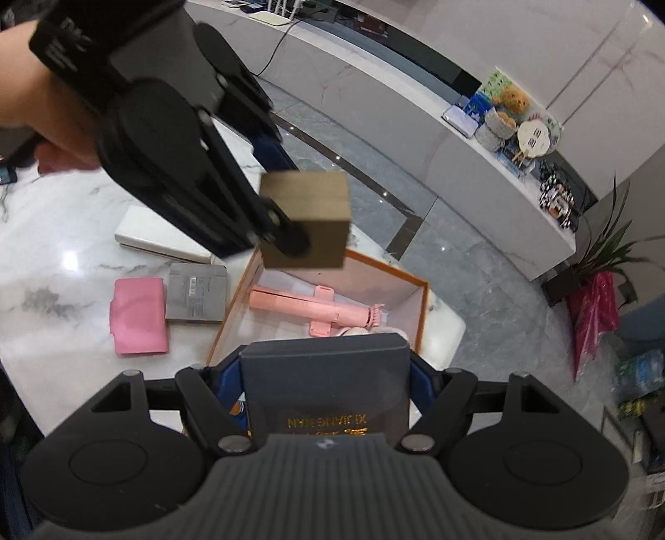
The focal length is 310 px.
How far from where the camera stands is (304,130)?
130.8 centimetres

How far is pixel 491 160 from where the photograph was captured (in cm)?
111.8

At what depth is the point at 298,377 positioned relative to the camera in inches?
4.34

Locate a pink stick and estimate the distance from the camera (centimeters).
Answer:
(308, 308), 37.6 centimeters

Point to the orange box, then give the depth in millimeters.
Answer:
(420, 316), 356 millimeters

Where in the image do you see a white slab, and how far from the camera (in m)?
(162,239), 0.387 m

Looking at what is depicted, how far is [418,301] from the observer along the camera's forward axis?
14.57 inches

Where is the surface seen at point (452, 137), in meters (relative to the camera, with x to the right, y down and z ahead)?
(0.517, -0.597, 1.108)

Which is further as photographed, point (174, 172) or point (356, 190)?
point (356, 190)

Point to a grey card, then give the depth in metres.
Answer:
(198, 293), 0.386 metres

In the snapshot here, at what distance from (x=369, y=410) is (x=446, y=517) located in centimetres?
7.6

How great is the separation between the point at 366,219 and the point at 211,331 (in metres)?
0.984

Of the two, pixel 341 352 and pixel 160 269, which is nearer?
pixel 341 352

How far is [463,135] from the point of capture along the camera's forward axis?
1.090 metres

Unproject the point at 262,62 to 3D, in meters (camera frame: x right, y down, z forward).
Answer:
(-0.294, -1.017, 1.160)

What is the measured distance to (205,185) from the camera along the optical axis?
104 mm

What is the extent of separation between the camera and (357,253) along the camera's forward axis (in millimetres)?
365

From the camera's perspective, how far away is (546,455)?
0.045 metres

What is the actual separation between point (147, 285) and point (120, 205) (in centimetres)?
16.4

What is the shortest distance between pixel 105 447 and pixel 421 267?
1.293m

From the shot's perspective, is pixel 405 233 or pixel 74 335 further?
pixel 405 233

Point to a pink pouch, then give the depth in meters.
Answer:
[139, 316], 0.346 meters
